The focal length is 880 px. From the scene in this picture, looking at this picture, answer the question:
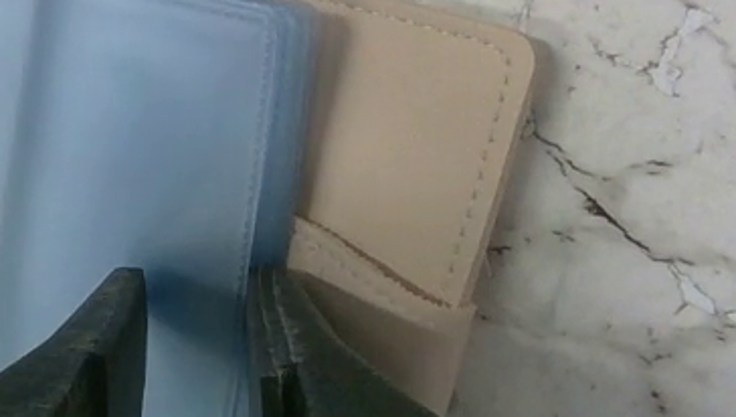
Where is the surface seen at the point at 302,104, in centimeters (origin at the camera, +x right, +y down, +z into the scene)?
(-1.1, -1.7, 14.1)

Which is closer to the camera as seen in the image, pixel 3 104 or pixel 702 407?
pixel 702 407

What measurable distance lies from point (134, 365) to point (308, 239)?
0.114 feet

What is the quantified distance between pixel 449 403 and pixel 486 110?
1.92 inches

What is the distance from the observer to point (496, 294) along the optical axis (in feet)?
0.466

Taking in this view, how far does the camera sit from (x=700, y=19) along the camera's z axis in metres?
0.123

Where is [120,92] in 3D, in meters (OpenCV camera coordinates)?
(-0.043, -0.020, 0.146)

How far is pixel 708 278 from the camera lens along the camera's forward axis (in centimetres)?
13.0

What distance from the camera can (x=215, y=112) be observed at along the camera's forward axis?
142 mm

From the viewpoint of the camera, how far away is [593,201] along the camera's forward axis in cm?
13.4

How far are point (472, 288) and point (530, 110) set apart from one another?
0.095 ft

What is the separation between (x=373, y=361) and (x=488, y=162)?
0.121ft

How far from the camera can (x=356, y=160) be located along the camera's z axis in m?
0.144

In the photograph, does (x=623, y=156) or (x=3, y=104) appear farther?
(x=3, y=104)

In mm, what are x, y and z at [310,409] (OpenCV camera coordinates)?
(-6, 20, 87)

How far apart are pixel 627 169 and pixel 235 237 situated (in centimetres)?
6.2

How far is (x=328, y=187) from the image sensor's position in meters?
0.146

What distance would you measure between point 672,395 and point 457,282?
3.4cm

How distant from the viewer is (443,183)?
14.1 cm

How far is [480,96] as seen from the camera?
0.445 ft
